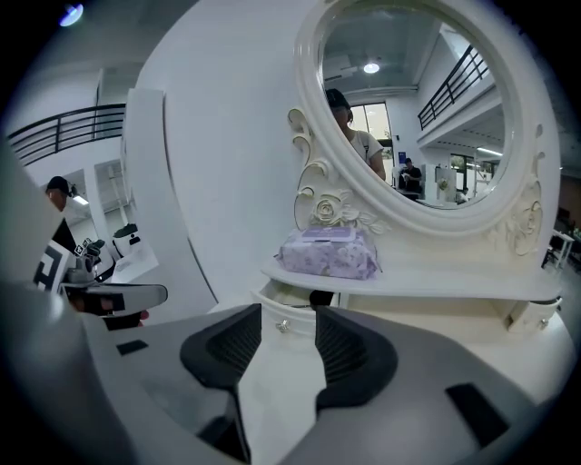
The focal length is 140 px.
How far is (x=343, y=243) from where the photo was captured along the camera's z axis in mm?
196

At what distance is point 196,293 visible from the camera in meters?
0.853

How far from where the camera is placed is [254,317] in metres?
0.098

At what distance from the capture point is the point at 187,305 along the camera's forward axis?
0.786m

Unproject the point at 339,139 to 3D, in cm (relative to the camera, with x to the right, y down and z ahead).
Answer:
(9.0, -18.2, 21.3)

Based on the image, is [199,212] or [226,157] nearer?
[226,157]

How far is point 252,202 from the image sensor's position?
430mm

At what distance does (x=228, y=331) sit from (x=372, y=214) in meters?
0.289

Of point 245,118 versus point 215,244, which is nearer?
point 245,118

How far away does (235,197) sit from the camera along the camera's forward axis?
45.8 cm

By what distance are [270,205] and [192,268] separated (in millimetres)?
826

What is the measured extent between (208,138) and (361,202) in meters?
0.575

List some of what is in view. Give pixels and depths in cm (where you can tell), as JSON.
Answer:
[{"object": "purple wipes pack", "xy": [328, 252], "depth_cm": 20.8}, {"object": "small drawer", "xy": [278, 301]}]

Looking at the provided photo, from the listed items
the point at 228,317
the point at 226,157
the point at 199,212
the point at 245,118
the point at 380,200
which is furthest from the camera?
the point at 199,212

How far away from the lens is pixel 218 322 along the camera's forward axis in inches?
2.65

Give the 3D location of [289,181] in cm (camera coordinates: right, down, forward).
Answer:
(-0.3, -15.0, 34.5)

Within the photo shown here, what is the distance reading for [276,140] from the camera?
0.313m

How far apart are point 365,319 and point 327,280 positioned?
0.147 metres
